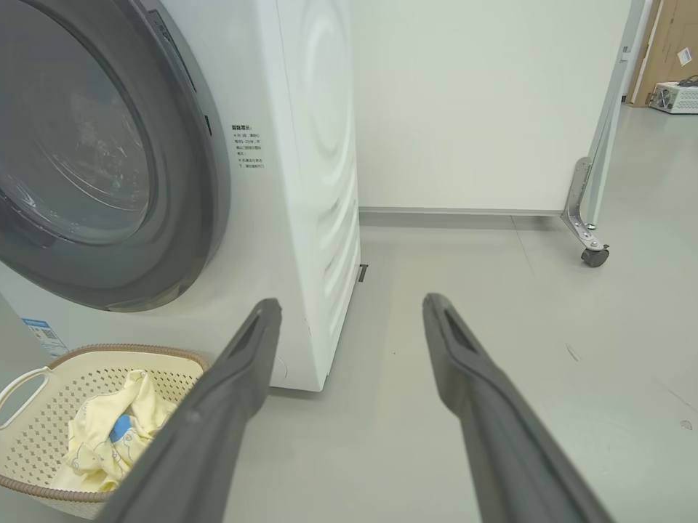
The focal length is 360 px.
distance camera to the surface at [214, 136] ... 37.4 centimetres
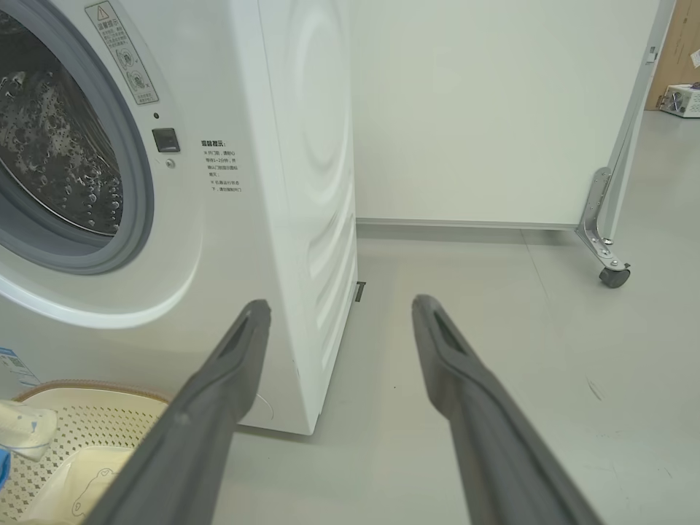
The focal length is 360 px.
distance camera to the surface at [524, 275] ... 90.3 centimetres
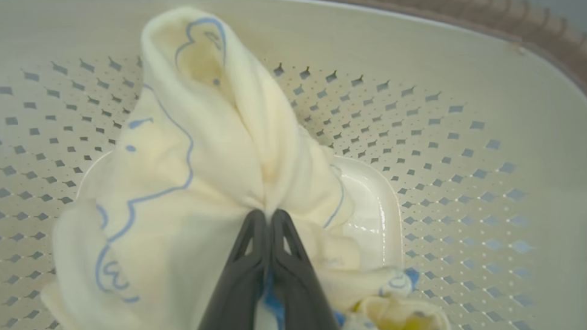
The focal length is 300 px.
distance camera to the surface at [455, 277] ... 15.6 centimetres
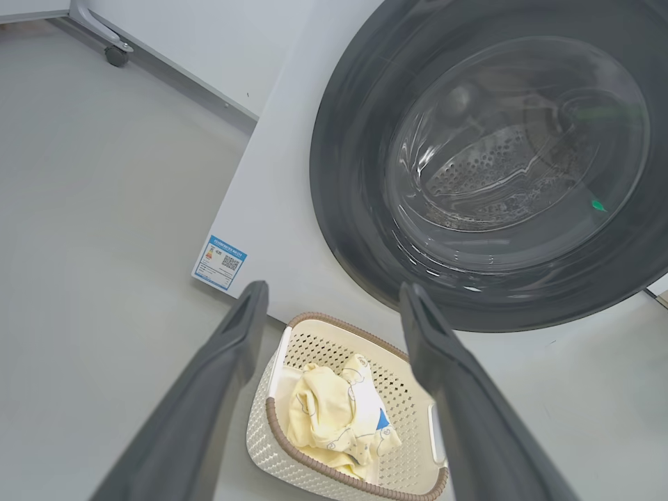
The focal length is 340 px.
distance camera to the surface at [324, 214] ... 45.0 centimetres
